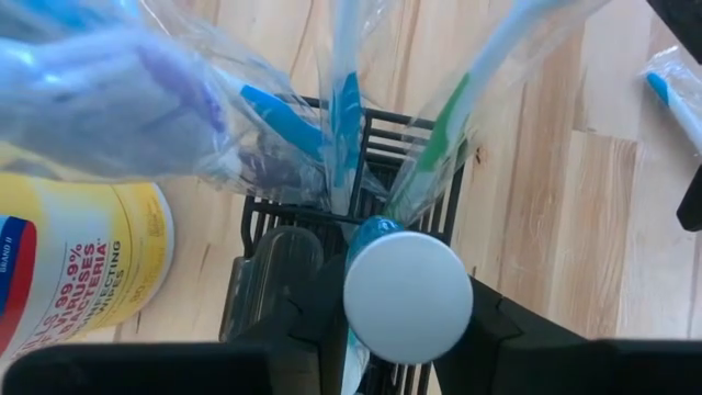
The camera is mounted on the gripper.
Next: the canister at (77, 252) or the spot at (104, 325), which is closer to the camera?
The canister at (77, 252).
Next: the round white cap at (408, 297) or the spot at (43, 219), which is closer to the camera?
The round white cap at (408, 297).
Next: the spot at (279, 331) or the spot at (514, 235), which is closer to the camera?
The spot at (279, 331).
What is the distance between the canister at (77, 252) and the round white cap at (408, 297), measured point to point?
125 mm.
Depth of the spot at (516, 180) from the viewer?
207 mm.
